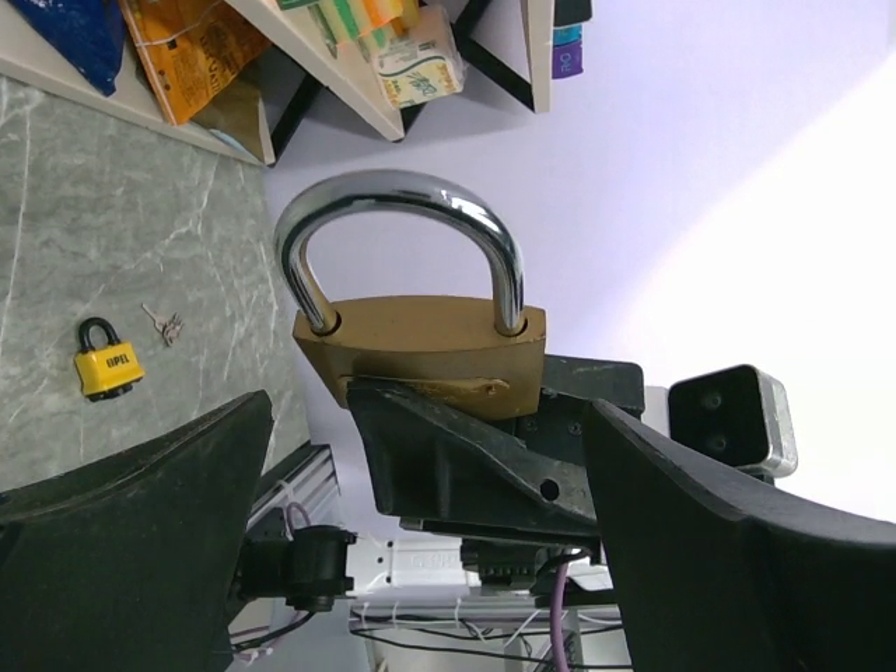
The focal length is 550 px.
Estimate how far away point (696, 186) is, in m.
0.742
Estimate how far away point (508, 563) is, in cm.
31.4
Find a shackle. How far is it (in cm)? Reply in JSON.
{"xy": [430, 196], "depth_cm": 10.2}
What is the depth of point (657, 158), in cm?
74.6
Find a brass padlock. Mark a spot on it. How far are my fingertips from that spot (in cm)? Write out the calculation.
Where the fingertips would meet: at (424, 404), depth ≈ 14.9 cm
Brass padlock: at (471, 353), depth ≈ 14.0 cm
Ahead = object depth - fingertip depth = 14.0 - 14.9 = -0.9 cm
Right of the fingertips ≈ 1.2 cm
Down from the fingertips ≈ -1.4 cm
Straight-line distance = √(ahead² + right² + down²) = √((-0.9)² + 1.2² + (-1.4)²) = 2.1 cm
